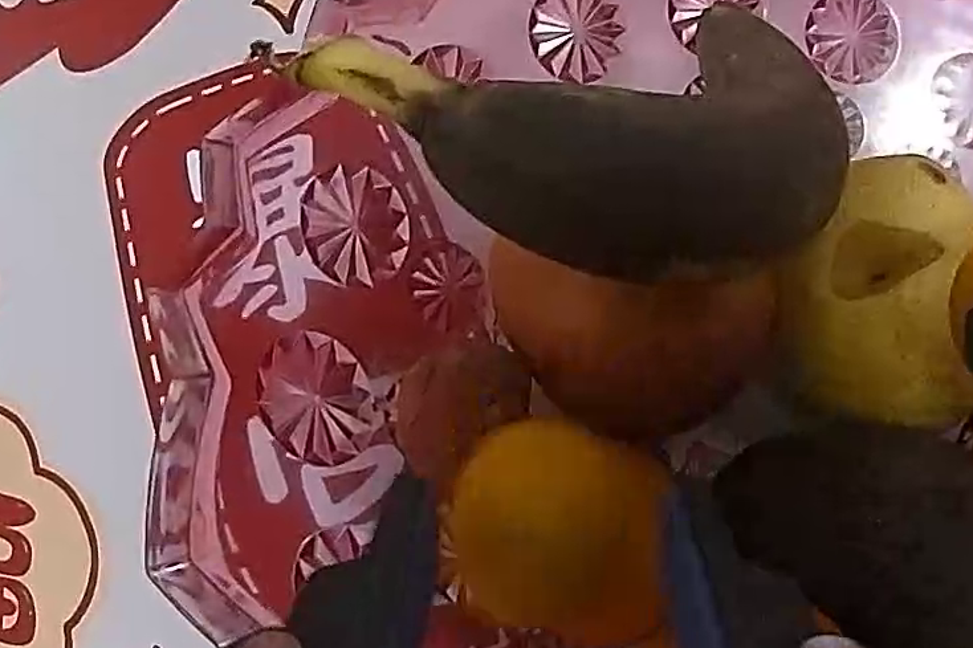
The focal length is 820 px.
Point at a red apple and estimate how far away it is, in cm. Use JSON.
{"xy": [636, 326], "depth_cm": 16.2}
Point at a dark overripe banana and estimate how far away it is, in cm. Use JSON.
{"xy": [650, 180], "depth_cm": 12.8}
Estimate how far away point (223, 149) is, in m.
0.160
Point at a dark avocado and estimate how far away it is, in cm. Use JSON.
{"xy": [888, 551], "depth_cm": 14.6}
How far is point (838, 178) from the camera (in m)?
0.160
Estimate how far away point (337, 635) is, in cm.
8.2
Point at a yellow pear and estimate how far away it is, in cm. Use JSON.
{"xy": [888, 300], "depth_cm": 17.0}
